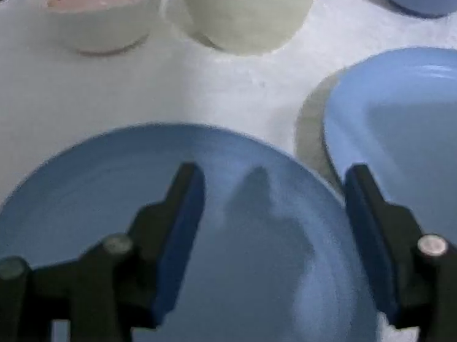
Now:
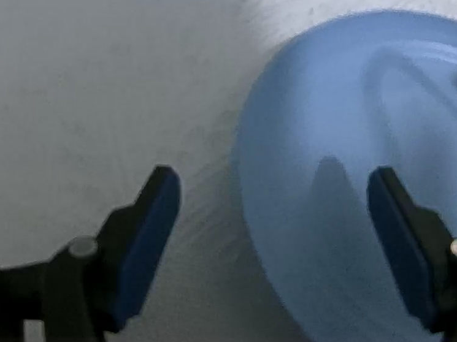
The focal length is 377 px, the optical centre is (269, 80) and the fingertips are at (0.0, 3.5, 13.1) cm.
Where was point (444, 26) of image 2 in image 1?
[168, 135]
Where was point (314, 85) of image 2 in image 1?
[53, 206]
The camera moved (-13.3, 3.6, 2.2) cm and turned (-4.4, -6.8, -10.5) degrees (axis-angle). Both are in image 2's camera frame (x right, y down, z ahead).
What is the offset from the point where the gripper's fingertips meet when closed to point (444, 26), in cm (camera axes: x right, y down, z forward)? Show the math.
In image 1: (168, 135)
Lens distortion: too large to triangulate
Depth: about 19.2 cm
Right of the camera: about 9.7 cm
Down from the camera: about -3.0 cm
From the fingertips = (right, down, depth) - fingertips = (9.7, -3.0, 19.2) - (0.0, 3.5, 13.1) = (9.7, -6.5, 6.1) cm
Between the fingers? no
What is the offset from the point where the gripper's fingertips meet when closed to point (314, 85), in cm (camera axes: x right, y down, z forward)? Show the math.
In image 1: (53, 206)
Lens distortion: too large to triangulate
Depth: about 16.5 cm
Right of the camera = (x - centre x) * depth / focal length = (314 - 269) * 16.5 / 377 = 2.0 cm
Down from the camera = (y - centre y) * depth / focal length = (85 - 80) * 16.5 / 377 = 0.2 cm
From the fingertips = (right, down, depth) - fingertips = (2.0, 0.2, 16.5) - (0.0, 3.5, 13.1) = (2.0, -3.3, 3.4) cm
Between the fingers? no
